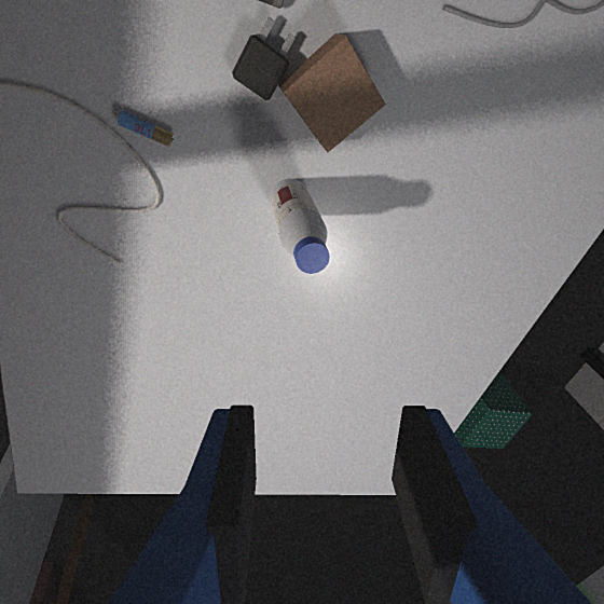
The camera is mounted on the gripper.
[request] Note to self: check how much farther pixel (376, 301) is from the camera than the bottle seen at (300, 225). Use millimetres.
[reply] 212
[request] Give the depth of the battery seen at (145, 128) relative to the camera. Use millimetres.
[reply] 392
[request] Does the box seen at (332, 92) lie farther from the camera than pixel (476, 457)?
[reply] no
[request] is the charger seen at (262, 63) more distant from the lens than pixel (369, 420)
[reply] no
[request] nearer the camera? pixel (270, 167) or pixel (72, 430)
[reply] pixel (270, 167)
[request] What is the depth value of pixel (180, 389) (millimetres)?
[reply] 614
